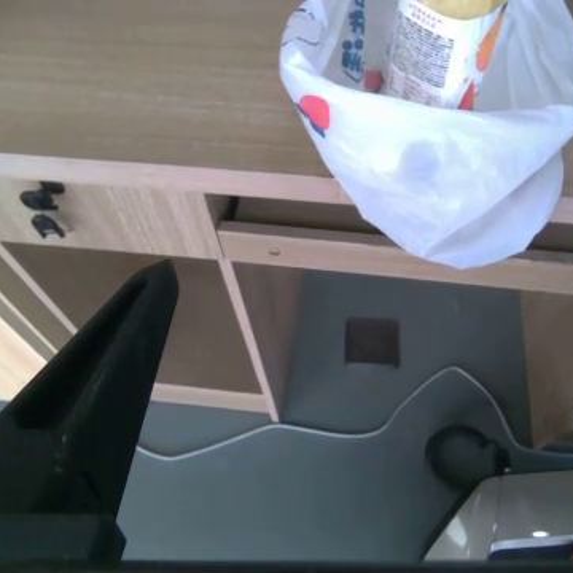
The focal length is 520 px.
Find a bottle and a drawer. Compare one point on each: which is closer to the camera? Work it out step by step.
Bottle: at (448, 29), depth ≈ 32.6 cm
Drawer: at (132, 220), depth ≈ 51.4 cm
Comparison: 32.6 < 51.4
Answer: bottle
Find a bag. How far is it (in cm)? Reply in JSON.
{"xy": [448, 174], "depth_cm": 34.2}
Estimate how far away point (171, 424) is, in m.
1.034
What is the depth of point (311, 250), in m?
0.526
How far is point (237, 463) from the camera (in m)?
0.992
